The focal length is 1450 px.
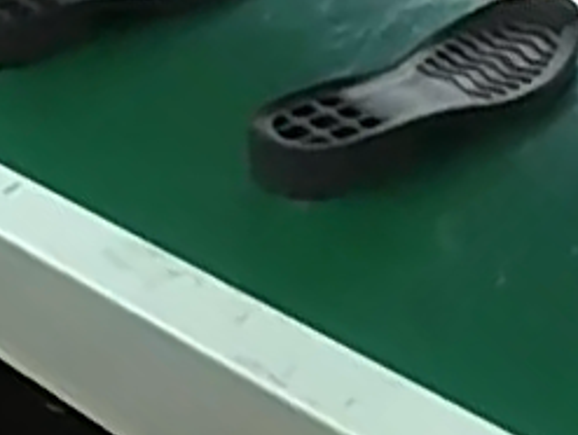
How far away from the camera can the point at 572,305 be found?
61.7 centimetres

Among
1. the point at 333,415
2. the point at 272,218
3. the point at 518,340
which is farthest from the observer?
the point at 272,218

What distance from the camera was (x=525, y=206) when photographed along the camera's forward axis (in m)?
0.662

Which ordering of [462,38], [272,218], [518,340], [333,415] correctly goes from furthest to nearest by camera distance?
[462,38], [272,218], [518,340], [333,415]

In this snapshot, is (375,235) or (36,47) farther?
(36,47)

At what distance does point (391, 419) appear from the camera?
20.89 inches

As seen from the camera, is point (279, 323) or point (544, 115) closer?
point (279, 323)

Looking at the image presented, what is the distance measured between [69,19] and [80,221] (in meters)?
0.204

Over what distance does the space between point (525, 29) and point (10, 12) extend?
0.934ft

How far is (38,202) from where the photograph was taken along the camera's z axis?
0.673 m

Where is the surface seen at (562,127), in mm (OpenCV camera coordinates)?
(136, -45, 720)

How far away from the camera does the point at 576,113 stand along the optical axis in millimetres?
731

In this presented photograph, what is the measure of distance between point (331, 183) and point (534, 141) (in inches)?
4.28

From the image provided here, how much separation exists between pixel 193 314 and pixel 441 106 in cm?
20.6

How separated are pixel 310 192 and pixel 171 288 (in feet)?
0.359

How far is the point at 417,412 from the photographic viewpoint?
1.744 ft

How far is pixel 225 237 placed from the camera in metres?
0.686

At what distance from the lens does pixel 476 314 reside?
0.619 metres

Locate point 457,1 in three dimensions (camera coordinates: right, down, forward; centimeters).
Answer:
(10.2, -13.1, 87.5)

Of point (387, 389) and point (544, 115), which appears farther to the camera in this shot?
point (544, 115)

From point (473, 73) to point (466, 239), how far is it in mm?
154

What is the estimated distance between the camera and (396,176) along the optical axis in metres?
0.671

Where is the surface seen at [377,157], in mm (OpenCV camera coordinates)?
(42, -28, 680)
